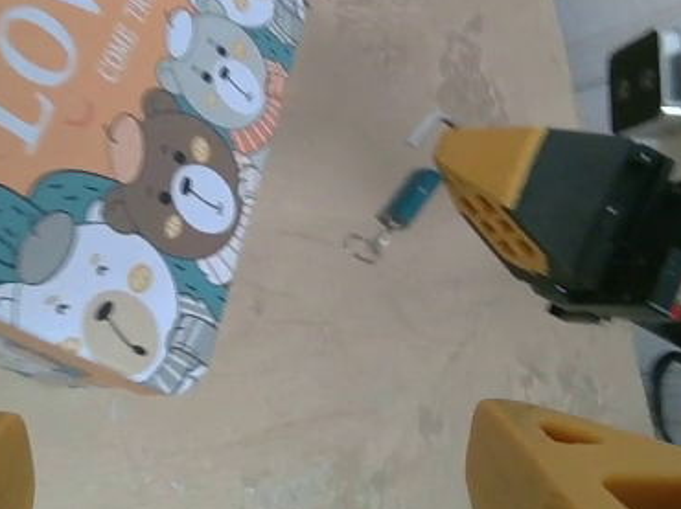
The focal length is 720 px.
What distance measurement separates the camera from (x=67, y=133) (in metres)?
0.200

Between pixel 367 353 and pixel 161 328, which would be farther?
pixel 367 353

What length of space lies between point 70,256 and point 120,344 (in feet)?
0.096

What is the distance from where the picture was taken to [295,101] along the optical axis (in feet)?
1.276

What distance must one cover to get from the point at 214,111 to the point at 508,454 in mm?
184

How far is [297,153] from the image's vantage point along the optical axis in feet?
1.261

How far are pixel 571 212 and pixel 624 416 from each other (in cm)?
40.9

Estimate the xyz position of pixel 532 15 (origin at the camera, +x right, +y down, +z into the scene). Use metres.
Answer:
(0.169, -0.211, 0.645)

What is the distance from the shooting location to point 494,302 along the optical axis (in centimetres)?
51.4

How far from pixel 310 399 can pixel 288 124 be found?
142 millimetres

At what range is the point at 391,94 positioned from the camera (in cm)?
46.0

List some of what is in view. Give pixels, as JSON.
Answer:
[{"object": "padlock", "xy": [405, 195]}]

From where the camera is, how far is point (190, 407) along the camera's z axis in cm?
30.9

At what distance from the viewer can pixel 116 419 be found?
0.282 meters

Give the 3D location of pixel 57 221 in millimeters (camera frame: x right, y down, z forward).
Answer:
(-79, -9, 194)

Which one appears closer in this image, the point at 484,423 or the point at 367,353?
the point at 484,423

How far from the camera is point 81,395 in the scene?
0.271 meters

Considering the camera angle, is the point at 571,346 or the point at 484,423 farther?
the point at 571,346
